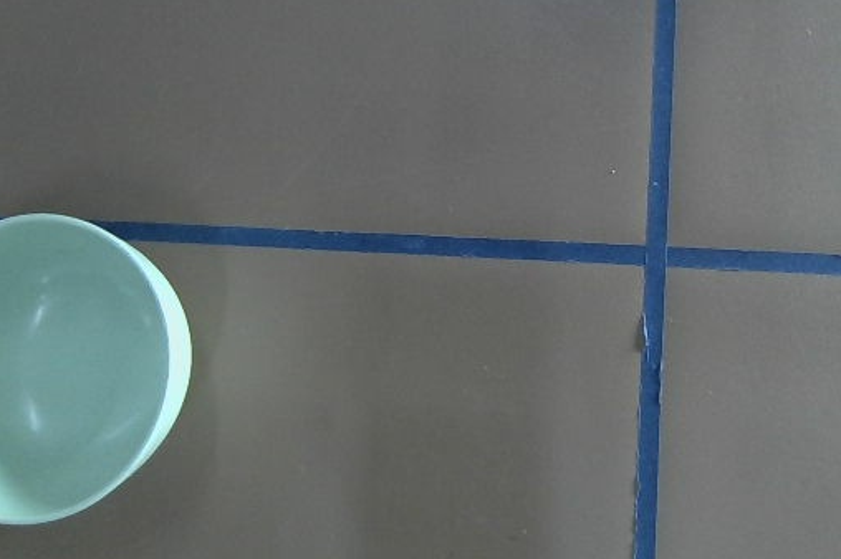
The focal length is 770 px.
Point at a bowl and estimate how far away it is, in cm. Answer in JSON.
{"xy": [93, 344], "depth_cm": 38.8}
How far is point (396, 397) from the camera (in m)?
0.379
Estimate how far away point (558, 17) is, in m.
0.395
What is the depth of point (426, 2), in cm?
40.1
